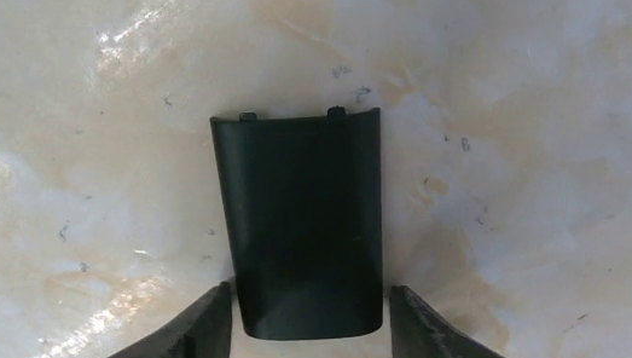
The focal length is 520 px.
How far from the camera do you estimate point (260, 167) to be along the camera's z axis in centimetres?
12.5

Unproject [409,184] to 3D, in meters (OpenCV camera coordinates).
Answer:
(0.023, 0.002, 0.132)

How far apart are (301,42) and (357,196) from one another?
1.48 inches

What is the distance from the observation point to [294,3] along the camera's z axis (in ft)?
0.373

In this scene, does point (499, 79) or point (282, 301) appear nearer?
point (499, 79)

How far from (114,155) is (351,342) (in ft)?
0.283

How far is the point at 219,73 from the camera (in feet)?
0.397

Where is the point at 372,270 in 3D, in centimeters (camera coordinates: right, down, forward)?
(1.5, 2.4, 13.7)

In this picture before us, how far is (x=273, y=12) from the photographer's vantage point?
0.115m

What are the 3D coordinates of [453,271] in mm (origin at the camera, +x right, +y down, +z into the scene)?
(38, 26, 143)

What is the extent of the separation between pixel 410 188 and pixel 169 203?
6.2 cm

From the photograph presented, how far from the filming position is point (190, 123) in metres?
0.126

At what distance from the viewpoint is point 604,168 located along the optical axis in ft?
0.420

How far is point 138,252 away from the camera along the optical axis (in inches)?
5.66

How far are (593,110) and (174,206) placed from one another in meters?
0.105

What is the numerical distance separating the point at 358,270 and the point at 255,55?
0.194ft

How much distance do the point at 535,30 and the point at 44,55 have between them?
10.8 centimetres

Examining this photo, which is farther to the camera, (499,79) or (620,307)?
(620,307)

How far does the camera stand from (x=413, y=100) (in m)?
0.122

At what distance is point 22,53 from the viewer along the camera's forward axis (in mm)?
120
